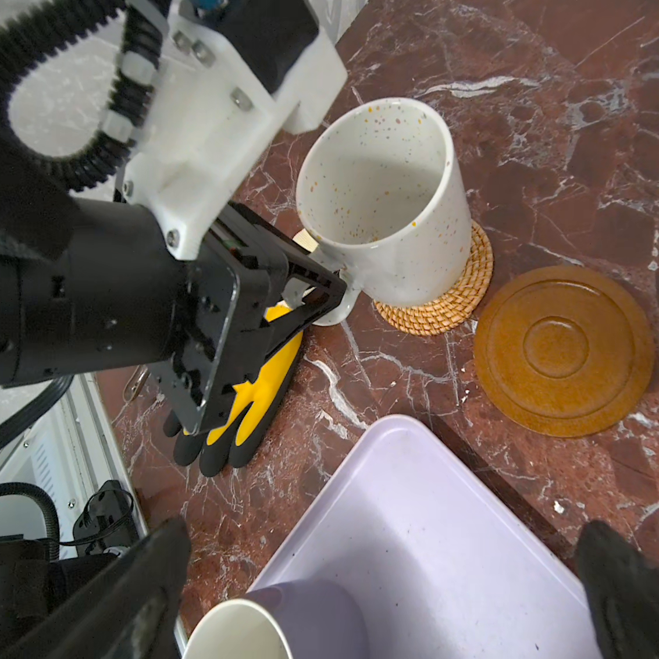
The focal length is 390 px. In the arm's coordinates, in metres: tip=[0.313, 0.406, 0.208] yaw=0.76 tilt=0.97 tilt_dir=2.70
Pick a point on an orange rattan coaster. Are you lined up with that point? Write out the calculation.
Orange rattan coaster: pixel (450, 309)
Spot straight below the gripper: (510, 511)
Gap right in the picture ≈ -0.028 m
Gap up in the picture ≈ 0.134 m
Picture right, in the arm's axes = (cos(yaw), sin(yaw)) = (cos(0.76), sin(0.76)) = (0.725, 0.689)
Picture up, in the arm's axes = (-sin(yaw), cos(yaw)) = (-0.689, 0.725)
Move = gap right × picture right + gap up × picture up = -0.028 × (0.725, 0.689) + 0.134 × (-0.689, 0.725) = (-0.113, 0.078) m
Goal = tip + move = (0.313, 0.406) + (-0.113, 0.078) = (0.200, 0.484) m
Distance to move = √((-0.113)² + 0.078²) = 0.137 m
Lined up (within 0.02 m)? 0.137 ≥ 0.02, so no
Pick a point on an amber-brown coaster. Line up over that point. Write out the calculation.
Amber-brown coaster: pixel (565, 348)
Spot straight below the gripper: (510, 511)
Gap right in the picture ≈ 0.048 m
Gap up in the picture ≈ 0.092 m
Picture right, in the arm's axes = (cos(yaw), sin(yaw)) = (cos(0.76), sin(0.76)) = (0.725, 0.689)
Picture up, in the arm's axes = (-sin(yaw), cos(yaw)) = (-0.689, 0.725)
Move = gap right × picture right + gap up × picture up = 0.048 × (0.725, 0.689) + 0.092 × (-0.689, 0.725) = (-0.029, 0.100) m
Goal = tip + move = (0.313, 0.406) + (-0.029, 0.100) = (0.284, 0.506) m
Distance to move = √((-0.029)² + 0.100²) = 0.104 m
Lined up before the move (within 0.02 m)? 0.104 ≥ 0.02, so no
